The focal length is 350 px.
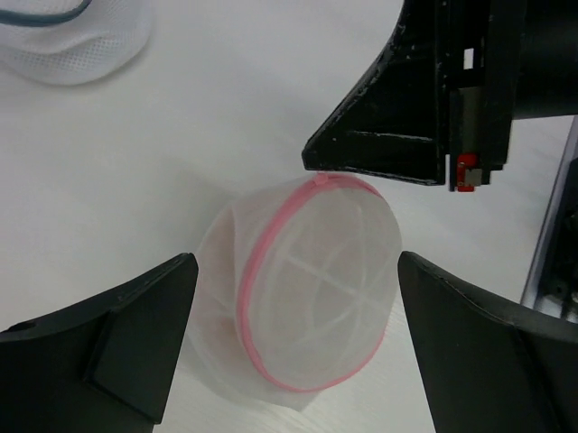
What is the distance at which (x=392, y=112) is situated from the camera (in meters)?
0.166

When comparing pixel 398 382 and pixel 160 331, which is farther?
pixel 398 382

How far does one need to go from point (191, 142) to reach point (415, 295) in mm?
305

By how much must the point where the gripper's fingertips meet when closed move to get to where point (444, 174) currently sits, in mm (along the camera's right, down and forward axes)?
(71, -39, 18)

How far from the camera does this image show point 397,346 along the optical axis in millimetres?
330

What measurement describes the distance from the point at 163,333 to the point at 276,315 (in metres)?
0.113

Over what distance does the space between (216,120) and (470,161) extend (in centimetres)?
29.4

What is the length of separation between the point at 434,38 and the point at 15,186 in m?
0.371

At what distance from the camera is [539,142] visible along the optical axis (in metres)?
0.447

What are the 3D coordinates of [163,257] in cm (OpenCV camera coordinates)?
(-12.0, 3.7, 32.6)

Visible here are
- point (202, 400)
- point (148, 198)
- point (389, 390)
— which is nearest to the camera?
point (202, 400)

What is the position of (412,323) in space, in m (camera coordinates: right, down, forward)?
(0.045, 0.040, 0.132)

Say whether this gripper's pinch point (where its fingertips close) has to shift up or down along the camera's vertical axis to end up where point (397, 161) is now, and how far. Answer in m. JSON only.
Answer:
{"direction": "up", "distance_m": 0.048}

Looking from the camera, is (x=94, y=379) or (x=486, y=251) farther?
(x=486, y=251)

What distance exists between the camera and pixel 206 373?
0.298 m

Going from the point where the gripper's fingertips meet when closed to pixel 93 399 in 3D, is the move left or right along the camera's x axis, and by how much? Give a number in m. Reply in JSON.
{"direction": "left", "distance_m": 0.045}

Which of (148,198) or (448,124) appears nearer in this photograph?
(448,124)

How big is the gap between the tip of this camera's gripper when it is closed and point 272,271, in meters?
0.065

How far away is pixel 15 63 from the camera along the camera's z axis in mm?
338

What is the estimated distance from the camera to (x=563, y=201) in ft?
1.348

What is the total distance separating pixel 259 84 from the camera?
0.408m

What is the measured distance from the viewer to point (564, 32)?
0.122 metres

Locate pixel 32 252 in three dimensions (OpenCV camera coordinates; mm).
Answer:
(-231, 31, 310)

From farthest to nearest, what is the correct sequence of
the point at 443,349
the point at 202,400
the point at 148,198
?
the point at 148,198 > the point at 202,400 > the point at 443,349

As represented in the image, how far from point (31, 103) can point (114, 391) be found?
38.9cm

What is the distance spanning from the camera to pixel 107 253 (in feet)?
1.046

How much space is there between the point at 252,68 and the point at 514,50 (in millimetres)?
344
